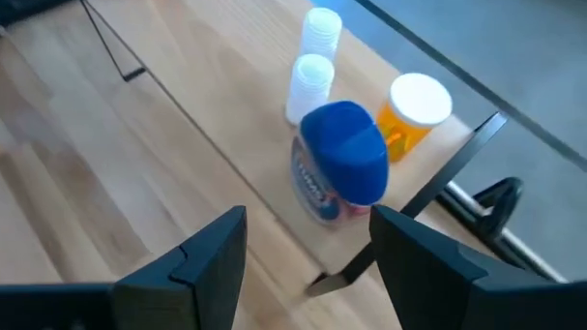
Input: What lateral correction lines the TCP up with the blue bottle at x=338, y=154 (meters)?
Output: Right by 0.019 m
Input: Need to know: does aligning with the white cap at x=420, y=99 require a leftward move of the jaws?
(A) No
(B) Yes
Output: A
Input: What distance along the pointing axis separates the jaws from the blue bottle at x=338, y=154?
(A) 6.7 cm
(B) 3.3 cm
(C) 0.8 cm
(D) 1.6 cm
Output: A
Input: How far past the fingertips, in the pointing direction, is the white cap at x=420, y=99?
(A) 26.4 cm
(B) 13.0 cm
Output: B
